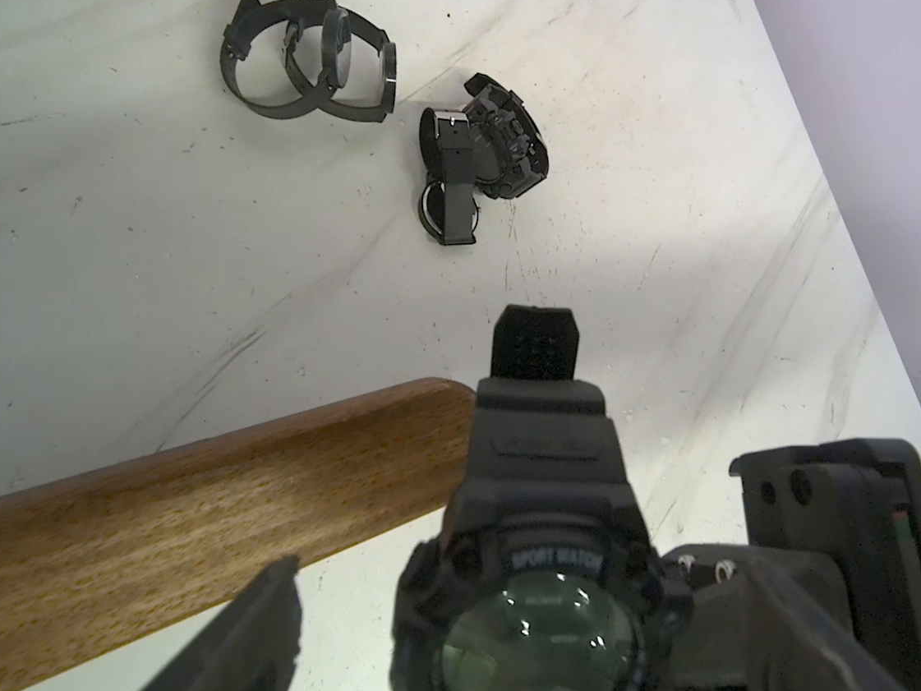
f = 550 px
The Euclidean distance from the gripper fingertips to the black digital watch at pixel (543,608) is 0.4 centimeters.
